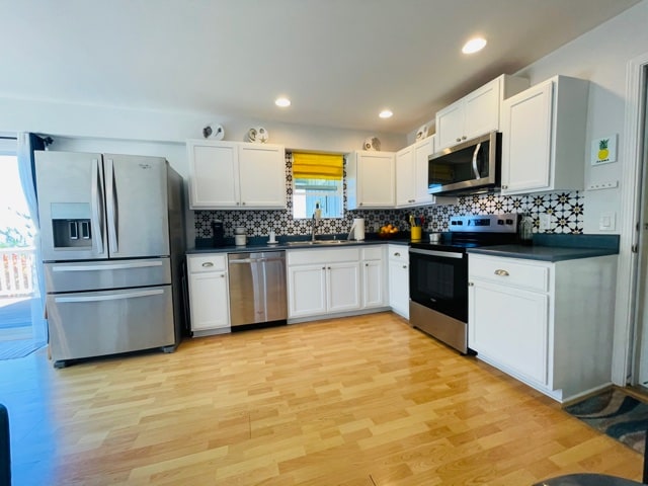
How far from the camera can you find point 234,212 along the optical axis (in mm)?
3377

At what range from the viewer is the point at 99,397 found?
1845 millimetres

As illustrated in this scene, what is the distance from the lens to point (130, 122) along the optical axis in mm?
2934

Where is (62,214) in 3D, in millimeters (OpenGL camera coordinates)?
(-2215, 244, -2266)

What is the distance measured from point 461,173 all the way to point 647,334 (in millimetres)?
1683

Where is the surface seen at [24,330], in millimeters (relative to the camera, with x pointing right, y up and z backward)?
(-3318, -971, -2969)

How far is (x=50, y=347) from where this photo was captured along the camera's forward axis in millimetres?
2303

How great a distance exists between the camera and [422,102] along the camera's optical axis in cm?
293

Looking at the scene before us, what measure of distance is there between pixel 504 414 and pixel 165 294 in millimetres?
2767

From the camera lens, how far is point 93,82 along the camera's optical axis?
2.38 metres

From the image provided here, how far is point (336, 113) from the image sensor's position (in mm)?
3160

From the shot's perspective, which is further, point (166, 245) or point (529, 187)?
point (166, 245)

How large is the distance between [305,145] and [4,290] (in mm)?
3990

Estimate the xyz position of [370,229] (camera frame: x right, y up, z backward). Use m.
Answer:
(0.68, 0.20, -3.95)

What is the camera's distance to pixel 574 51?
1966mm

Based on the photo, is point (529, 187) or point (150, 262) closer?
point (529, 187)

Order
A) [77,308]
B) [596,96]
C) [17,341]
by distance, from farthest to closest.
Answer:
1. [17,341]
2. [77,308]
3. [596,96]

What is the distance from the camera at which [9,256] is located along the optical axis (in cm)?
309

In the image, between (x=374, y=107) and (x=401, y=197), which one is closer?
(x=374, y=107)

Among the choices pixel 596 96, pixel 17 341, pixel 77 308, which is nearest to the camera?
pixel 596 96

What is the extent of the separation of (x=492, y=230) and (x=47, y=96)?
4.49 m

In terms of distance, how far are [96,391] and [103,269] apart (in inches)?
38.6

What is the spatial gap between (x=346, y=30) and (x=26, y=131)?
3.24 meters
